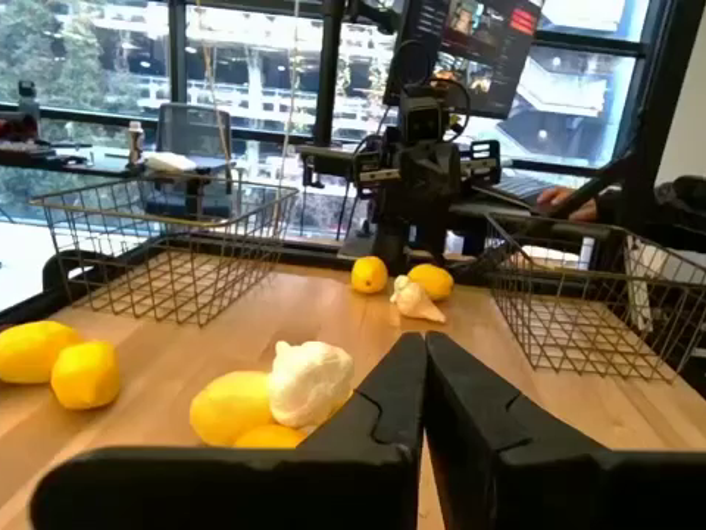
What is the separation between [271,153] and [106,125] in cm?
113.9

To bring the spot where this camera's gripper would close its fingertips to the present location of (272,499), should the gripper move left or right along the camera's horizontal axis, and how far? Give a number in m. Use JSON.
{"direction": "left", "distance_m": 0.023}

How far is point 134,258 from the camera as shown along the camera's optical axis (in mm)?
692

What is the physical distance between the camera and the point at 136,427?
0.366 meters

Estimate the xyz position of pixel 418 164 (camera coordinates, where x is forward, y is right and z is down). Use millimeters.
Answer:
(553, 77, -117)

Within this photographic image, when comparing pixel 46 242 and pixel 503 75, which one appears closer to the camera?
pixel 503 75

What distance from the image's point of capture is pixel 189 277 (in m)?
0.669

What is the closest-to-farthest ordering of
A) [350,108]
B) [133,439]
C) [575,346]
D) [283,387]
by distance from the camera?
[283,387] < [133,439] < [575,346] < [350,108]

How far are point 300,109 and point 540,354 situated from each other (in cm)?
306.6

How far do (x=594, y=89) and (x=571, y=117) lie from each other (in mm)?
240

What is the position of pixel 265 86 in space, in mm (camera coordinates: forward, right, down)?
(3299, -592, -1218)

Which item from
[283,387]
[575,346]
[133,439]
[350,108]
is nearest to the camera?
[283,387]

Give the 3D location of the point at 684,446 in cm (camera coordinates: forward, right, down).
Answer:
(39.0, 28.7, 15.7)

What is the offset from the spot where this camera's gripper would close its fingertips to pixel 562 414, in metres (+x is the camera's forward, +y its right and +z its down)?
(0.316, 0.176, 0.117)

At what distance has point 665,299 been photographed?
25.92 inches

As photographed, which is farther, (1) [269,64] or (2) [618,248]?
(1) [269,64]

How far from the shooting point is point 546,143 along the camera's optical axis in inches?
131.99

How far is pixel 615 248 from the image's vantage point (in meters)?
0.707

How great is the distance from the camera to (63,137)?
340.1 cm

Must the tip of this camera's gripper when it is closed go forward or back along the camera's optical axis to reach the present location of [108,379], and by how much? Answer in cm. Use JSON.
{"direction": "forward", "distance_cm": 27.2}

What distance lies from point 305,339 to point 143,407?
7.08 inches

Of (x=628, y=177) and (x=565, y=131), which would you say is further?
(x=565, y=131)

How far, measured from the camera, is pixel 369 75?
312.2 centimetres

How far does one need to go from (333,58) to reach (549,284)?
0.809 metres

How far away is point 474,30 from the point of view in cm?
118.0

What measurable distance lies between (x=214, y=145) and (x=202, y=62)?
0.665 meters

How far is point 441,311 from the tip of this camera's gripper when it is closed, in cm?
54.0
